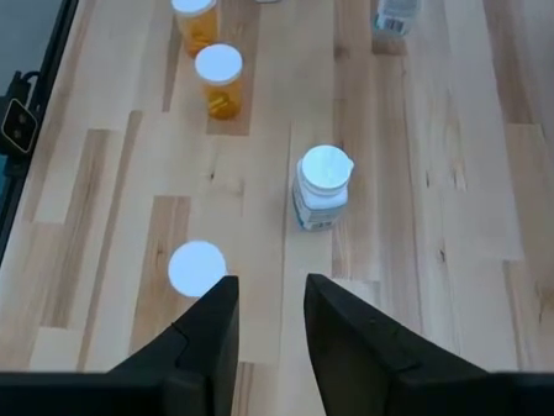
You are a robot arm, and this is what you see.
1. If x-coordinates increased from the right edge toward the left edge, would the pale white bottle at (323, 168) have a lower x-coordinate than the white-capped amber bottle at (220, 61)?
yes
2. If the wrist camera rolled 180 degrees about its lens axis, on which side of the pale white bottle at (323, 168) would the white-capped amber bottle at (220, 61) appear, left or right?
right
